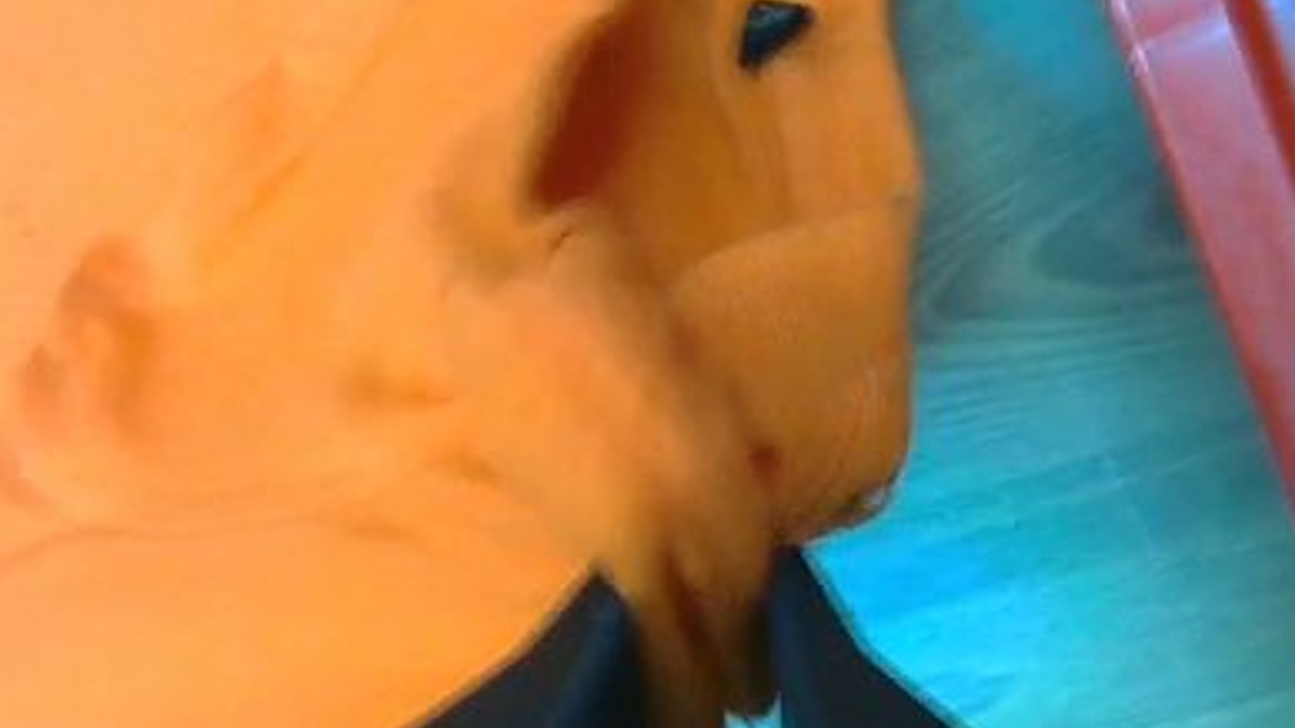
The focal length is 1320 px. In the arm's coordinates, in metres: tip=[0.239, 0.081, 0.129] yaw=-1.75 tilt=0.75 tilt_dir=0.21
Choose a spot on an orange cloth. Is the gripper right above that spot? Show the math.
Orange cloth: at (185, 98)
Going straight down, the gripper lands at: (703, 577)
Gap right in the picture ≈ -0.157 m
Gap up in the picture ≈ 0.061 m
Picture right, in the arm's axes = (cos(yaw), sin(yaw)) = (cos(-1.75), sin(-1.75)) = (-0.178, -0.984)
Picture up, in the arm's axes = (-sin(yaw), cos(yaw)) = (0.984, -0.178)
Move = gap right * picture right + gap up * picture up = -0.157 * (-0.178, -0.984) + 0.061 * (0.984, -0.178) = (0.088, 0.144) m
Goal = tip + move = (0.239, 0.081) + (0.088, 0.144) = (0.327, 0.225) m
Length of the move = sqrt(0.088^2 + 0.144^2) = 0.169 m
Lined up (within 0.02 m)? 0.169 >= 0.02, so no
